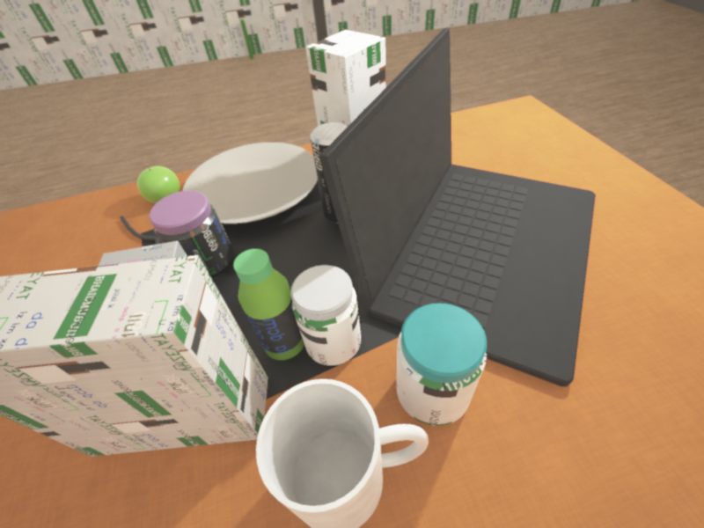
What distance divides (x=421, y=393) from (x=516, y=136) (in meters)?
0.555

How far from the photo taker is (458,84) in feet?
7.701

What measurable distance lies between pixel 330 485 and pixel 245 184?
1.570ft

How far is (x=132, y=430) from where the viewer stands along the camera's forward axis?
0.304 metres

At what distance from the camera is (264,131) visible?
2.126 m

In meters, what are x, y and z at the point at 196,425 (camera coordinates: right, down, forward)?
(-0.130, 0.136, 0.305)

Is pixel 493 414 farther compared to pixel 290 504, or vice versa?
pixel 493 414

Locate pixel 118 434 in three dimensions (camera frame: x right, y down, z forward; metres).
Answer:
(-0.198, 0.144, 0.307)

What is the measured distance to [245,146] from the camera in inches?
26.24

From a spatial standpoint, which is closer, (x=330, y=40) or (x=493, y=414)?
(x=493, y=414)

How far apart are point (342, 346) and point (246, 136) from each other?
2015mm

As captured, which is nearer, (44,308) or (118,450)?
(44,308)

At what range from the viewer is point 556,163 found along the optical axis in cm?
59.7

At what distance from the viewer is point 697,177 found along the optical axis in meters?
1.540

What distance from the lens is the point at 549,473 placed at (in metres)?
0.305

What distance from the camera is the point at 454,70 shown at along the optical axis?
2493 mm

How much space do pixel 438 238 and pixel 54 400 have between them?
1.373ft

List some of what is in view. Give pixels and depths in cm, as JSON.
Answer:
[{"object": "plate", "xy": [254, 180], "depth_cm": 62.5}, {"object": "jar", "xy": [439, 363], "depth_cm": 26.9}, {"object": "bottle", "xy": [267, 304], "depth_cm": 32.6}, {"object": "box", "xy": [127, 358], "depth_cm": 21.9}]
